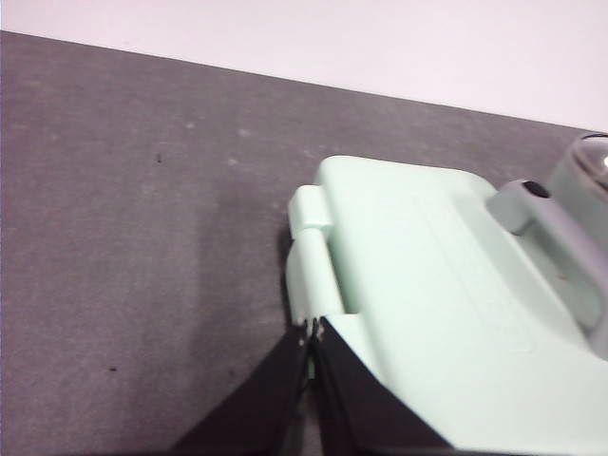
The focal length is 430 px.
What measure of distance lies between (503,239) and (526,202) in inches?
1.23

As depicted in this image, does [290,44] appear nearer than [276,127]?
No

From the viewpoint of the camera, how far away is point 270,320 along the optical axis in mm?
326

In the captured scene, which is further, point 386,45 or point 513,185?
point 386,45

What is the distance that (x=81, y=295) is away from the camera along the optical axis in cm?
30.3

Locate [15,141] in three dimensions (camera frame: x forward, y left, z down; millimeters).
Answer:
(414, 282, -84)

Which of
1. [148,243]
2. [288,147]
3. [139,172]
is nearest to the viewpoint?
[148,243]

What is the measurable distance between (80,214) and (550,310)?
1.178 feet

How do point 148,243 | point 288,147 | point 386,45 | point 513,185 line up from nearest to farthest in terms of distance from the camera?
point 513,185 < point 148,243 < point 288,147 < point 386,45

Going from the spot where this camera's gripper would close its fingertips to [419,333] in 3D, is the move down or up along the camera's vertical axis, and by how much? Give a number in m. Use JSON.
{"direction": "down", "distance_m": 0.027}

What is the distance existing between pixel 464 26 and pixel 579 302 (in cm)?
56.5

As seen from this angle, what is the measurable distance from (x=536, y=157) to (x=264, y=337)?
575 mm

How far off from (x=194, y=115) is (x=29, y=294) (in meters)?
0.307

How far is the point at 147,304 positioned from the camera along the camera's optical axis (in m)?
0.311

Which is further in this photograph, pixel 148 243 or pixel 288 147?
pixel 288 147

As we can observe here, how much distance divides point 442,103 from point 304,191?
21.62 inches

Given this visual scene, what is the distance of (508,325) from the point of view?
0.252 meters

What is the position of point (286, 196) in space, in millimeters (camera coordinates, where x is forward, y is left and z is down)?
(453, 26, -34)

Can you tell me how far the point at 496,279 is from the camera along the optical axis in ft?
0.924

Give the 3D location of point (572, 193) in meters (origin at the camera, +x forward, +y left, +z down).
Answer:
(0.328, -0.198, -0.027)

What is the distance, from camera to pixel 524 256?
0.311m

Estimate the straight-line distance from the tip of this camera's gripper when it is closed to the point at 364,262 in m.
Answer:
0.148

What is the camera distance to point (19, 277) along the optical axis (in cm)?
30.2

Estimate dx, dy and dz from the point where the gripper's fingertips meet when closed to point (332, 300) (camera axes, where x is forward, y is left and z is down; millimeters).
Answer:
(131, -11, 13)

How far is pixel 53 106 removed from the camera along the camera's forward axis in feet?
1.559

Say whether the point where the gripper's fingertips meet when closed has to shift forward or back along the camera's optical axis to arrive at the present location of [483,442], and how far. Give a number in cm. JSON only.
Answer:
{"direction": "forward", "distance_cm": 6.9}

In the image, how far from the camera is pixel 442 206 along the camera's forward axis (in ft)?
1.105
